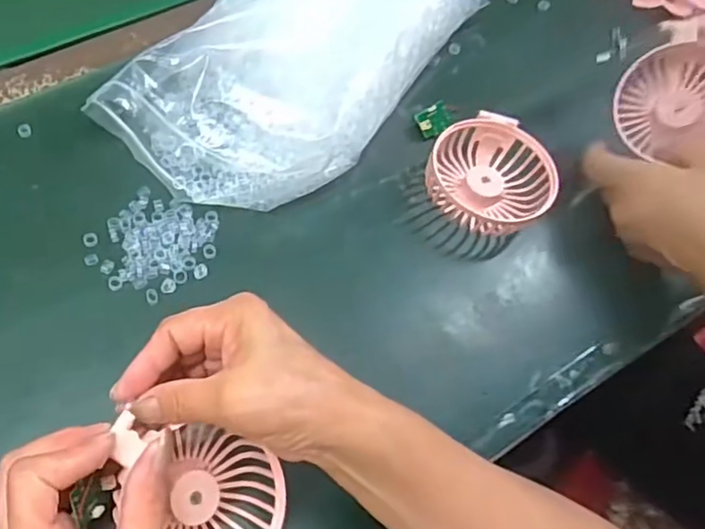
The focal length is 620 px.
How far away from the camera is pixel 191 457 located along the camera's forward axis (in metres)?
0.331

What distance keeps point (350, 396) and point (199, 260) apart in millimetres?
175

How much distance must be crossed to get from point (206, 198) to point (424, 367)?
0.187 metres

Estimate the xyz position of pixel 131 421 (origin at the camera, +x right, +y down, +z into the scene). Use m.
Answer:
(-0.110, 0.077, 0.295)

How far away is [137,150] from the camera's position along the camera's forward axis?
43.4 centimetres

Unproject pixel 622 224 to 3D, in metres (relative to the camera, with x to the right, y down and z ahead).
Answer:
(0.183, -0.030, 0.496)

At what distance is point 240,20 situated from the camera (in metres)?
0.474

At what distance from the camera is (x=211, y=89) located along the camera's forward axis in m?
0.479

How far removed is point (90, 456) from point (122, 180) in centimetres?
22.5

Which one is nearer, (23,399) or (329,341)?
(23,399)

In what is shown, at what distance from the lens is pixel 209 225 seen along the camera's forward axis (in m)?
0.434

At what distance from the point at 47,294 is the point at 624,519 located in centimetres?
60.0

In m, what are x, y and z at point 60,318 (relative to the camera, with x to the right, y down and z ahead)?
(-0.190, 0.035, 0.377)

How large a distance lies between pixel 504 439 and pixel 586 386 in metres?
0.075

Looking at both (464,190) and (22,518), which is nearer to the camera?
(22,518)

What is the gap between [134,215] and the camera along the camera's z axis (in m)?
0.420

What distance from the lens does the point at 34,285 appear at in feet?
1.256

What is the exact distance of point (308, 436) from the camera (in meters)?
0.288

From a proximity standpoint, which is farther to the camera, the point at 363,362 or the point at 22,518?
the point at 363,362

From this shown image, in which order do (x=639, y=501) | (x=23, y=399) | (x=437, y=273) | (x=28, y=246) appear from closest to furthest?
1. (x=23, y=399)
2. (x=28, y=246)
3. (x=437, y=273)
4. (x=639, y=501)

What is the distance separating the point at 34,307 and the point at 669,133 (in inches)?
18.56

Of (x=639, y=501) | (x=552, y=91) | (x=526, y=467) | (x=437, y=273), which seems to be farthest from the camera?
(x=526, y=467)

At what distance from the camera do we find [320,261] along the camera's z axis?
449mm
